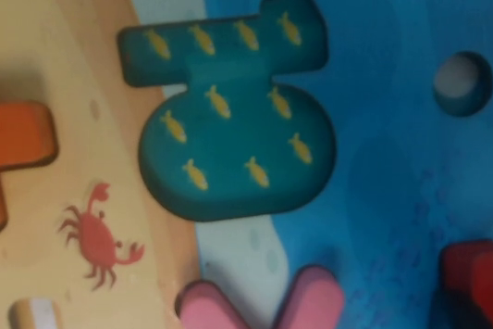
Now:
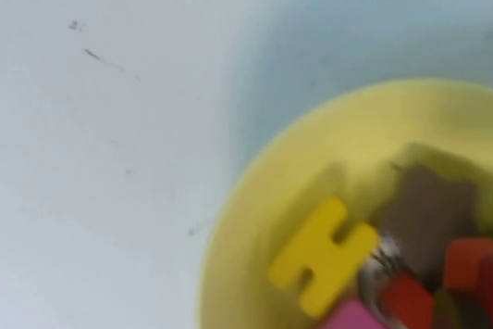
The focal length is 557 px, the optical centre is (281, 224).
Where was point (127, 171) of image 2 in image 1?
out of view
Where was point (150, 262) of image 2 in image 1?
out of view
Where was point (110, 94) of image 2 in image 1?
out of view
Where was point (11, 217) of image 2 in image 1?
out of view
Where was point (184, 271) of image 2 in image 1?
out of view
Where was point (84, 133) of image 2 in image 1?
out of view
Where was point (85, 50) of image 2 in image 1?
out of view
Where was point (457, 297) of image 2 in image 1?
on the gripper
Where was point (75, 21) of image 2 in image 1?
out of view
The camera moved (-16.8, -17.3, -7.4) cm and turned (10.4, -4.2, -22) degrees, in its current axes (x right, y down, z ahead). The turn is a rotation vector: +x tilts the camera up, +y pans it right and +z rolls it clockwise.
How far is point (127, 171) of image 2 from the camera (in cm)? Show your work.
In image 1: out of view, so can't triangulate
Depth by eye ≈ 20.0 cm
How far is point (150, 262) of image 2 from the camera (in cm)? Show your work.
In image 1: out of view, so can't triangulate
Depth by eye ≈ 19.9 cm
